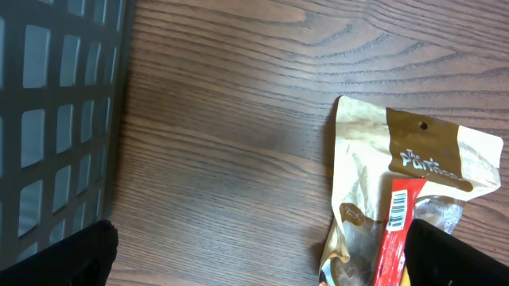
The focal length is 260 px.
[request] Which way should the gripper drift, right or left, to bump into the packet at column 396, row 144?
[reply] right
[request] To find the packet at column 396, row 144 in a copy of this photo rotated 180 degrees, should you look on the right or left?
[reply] left
